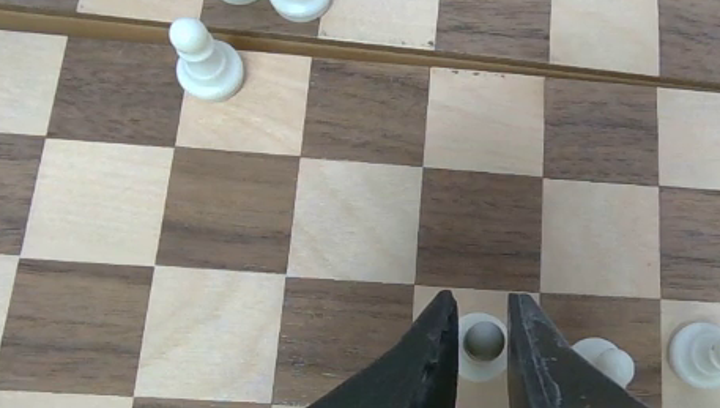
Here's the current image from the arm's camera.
### Could you estimate how much farther the spot at (x=613, y=218) is from the camera than the spot at (x=356, y=400)?
a. 23.9 centimetres b. 13.7 centimetres c. 4.5 centimetres d. 7.8 centimetres
d

### What is the distance between the camera and the spot at (x=564, y=122)?
a. 12.3 centimetres b. 17.3 centimetres
b

### Measure the spot at (x=613, y=218) to the spot at (x=564, y=122), straight line.
2.8 centimetres.

### How far does the spot at (x=626, y=197) lie from the point of view of this shot?
a. 16.7 centimetres b. 10.2 centimetres
a

### Say the depth of the spot at (x=643, y=33).
a. 36.1 centimetres b. 17.9 centimetres c. 25.4 centimetres
b

### How far away from the viewer does the spot at (x=574, y=293) sit?
a. 7.4 centimetres b. 16.1 centimetres
b

### Between the spot at (x=719, y=186) and the spot at (x=643, y=33), how far is it?
a. 2.0 centimetres b. 4.7 centimetres c. 7.2 centimetres d. 3.1 centimetres
b

### Find the depth of the spot at (x=719, y=186).
a. 16.5 centimetres b. 34.4 centimetres c. 71.4 centimetres
a

